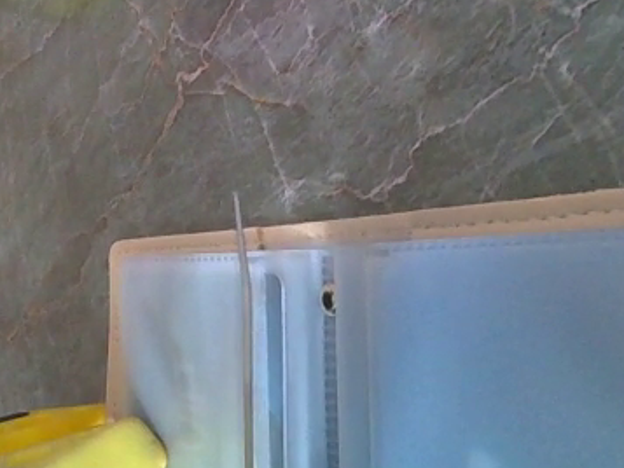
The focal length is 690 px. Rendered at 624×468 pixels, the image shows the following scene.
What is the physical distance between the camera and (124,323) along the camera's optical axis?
194 mm

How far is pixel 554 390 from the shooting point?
106mm

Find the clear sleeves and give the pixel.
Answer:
[532,428]

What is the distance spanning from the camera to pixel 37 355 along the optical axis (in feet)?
0.813

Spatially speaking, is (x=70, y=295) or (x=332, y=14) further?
(x=70, y=295)

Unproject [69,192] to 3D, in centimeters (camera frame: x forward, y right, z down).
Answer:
(23.1, -8.4, -1.4)

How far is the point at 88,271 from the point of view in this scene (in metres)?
0.219

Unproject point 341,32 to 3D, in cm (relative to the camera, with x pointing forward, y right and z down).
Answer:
(14.1, 0.6, -4.1)

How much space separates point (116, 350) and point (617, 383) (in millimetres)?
140

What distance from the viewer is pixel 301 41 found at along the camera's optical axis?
0.149 metres

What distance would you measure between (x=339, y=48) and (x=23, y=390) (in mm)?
194

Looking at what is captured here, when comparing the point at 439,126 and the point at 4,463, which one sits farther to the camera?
the point at 4,463

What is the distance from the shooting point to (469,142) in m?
0.119

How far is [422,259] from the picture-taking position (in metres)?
0.125

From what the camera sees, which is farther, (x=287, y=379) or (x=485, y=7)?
(x=287, y=379)

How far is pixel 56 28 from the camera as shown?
240 mm

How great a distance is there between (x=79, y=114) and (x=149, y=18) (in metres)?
0.049

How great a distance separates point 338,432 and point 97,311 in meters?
0.109
